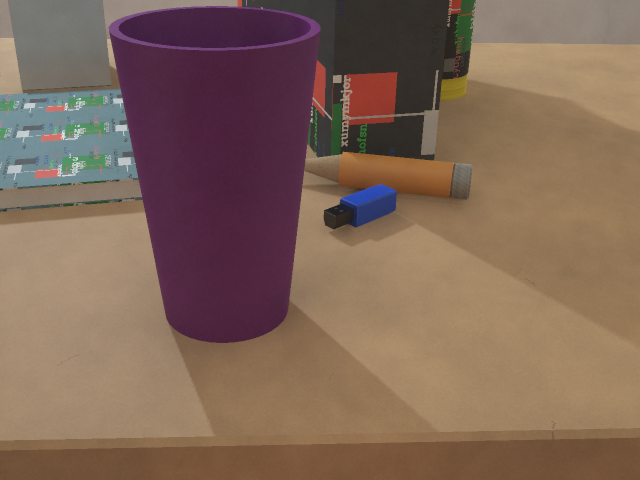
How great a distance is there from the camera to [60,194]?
1.195ft

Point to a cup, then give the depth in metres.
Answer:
(219, 157), 0.230 metres

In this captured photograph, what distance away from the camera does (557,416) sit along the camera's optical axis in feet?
0.779

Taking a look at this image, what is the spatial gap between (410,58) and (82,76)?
262 mm

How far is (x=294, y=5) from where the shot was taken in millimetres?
446

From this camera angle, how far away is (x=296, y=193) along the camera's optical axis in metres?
0.256

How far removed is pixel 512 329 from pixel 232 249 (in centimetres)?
10.9

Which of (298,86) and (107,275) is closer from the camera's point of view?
(298,86)

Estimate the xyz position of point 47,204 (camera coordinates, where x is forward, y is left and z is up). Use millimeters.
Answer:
(365, 130, 17)

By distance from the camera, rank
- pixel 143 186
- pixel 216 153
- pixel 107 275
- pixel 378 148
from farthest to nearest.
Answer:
pixel 378 148 → pixel 107 275 → pixel 143 186 → pixel 216 153

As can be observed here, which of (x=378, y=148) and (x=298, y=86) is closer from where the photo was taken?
(x=298, y=86)

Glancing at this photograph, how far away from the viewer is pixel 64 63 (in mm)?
532

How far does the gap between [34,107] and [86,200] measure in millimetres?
127

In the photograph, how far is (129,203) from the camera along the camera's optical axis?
1.216ft

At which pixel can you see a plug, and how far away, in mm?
(361, 207), 348 mm

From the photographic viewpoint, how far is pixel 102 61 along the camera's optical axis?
1.767 ft

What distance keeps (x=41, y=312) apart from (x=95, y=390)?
0.055m

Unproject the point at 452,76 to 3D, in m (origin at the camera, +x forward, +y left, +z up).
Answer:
(0.529, -0.092, 0.113)

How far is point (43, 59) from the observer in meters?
0.527
